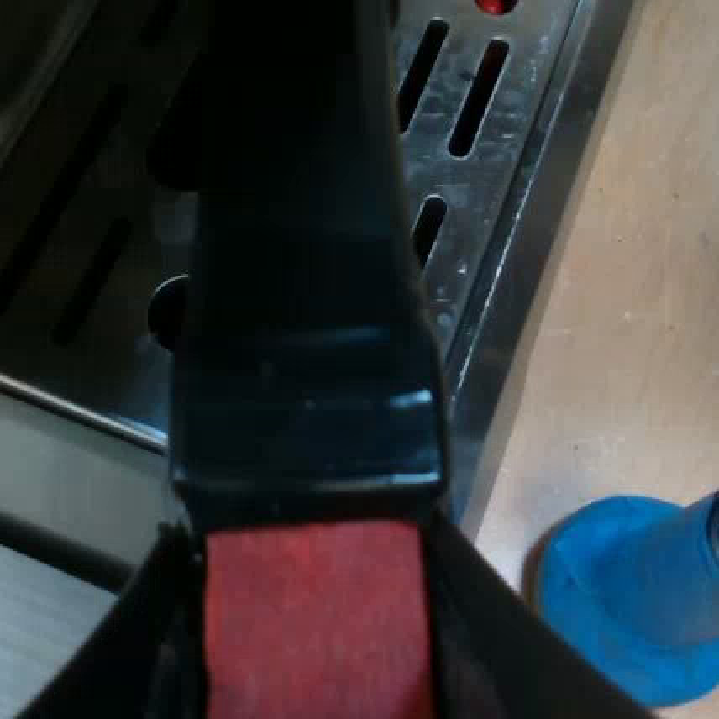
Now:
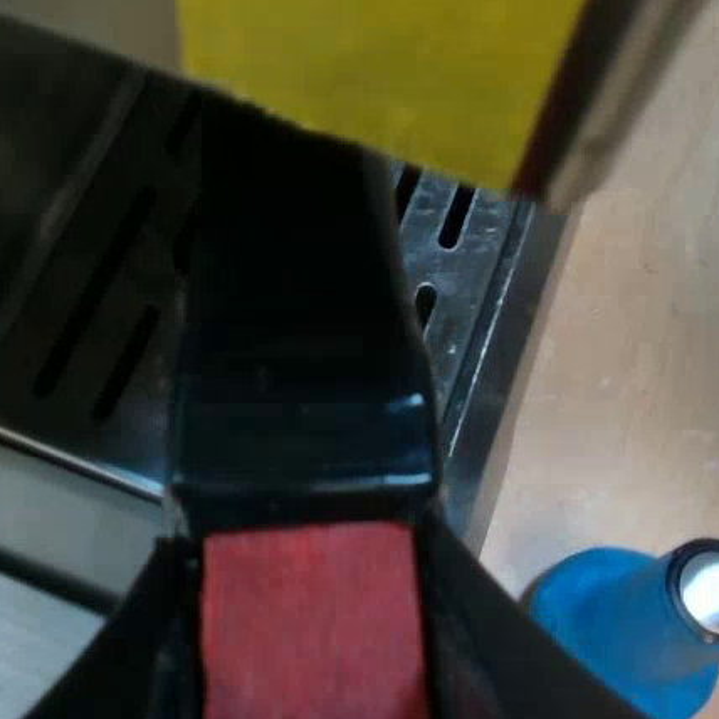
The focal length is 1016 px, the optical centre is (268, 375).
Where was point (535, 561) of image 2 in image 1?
[548, 511]
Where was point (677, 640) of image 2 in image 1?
[713, 596]
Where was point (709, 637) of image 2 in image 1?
out of view
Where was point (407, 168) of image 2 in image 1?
[414, 68]
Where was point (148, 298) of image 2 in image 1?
[118, 209]
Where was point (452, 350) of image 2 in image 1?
[463, 270]
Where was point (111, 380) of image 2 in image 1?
[75, 301]
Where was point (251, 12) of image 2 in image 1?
out of view
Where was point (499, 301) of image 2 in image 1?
[516, 216]
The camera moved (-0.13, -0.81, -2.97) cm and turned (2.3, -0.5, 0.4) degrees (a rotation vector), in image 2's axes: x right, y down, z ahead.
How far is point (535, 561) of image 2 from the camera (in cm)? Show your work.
Same point in image 1: (548, 511)
Lens distortion: small
Without the rotation = (548, 511) rotated by (-2.3, 0.5, -0.4) degrees = (560, 551)
Disparity in x = 560 - 535 = 25 px
Pixels from centre = 560 - 268 = 292 px
Depth = (focal length × move right - pixels from centre × move ahead) / disparity = (1016 × (-0.13) - 292 × (-2.97)) / 25 = (-132.08 - (-867.24)) / 25 = 735.16 / 25 = 29.4 cm
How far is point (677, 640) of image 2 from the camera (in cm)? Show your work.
Same point in image 1: (713, 596)
Lens distortion: small
Without the rotation = (713, 596) rotated by (-2.3, 0.5, -0.4) degrees = (730, 637)
Disparity in x = 730 - 677 = 53 px
Pixels from centre = 730 - 268 = 462 px
Depth = (focal length × move right - pixels from centre × move ahead) / disparity = (1016 × (-0.13) - 462 × (-2.97)) / 53 = (-132.08 - (-1372.14)) / 53 = 1240.06 / 53 = 23.4 cm
